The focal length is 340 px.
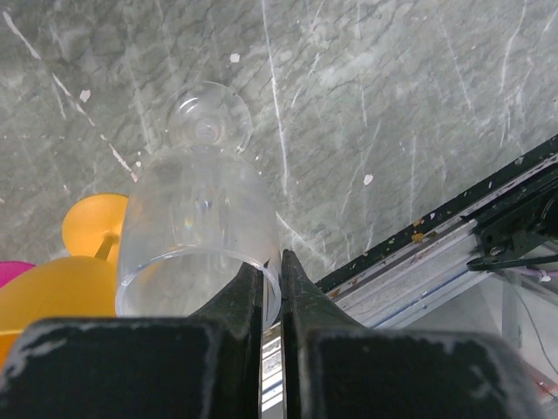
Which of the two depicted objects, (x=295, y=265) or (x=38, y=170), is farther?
(x=38, y=170)

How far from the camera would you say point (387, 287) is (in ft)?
1.249

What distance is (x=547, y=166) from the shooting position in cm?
37.9

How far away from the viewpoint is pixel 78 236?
0.279m

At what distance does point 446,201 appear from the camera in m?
0.353

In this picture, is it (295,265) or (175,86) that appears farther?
(175,86)

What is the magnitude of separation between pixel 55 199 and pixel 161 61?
0.136 meters

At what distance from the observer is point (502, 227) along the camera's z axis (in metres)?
0.373

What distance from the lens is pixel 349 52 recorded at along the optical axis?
27.4cm

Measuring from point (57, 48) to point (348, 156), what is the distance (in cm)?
23.6

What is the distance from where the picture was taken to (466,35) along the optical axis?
0.290 m

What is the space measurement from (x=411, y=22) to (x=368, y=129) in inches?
3.55

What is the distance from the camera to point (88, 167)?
26.3cm

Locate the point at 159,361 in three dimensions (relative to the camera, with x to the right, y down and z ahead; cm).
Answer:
(-1.2, 1.6, 3.5)

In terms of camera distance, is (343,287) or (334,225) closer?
(334,225)

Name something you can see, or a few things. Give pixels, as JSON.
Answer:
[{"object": "clear wine glass", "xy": [196, 227]}]

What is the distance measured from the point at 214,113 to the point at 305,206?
0.380ft

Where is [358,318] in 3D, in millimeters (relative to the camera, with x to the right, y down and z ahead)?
(92, 121, 387)
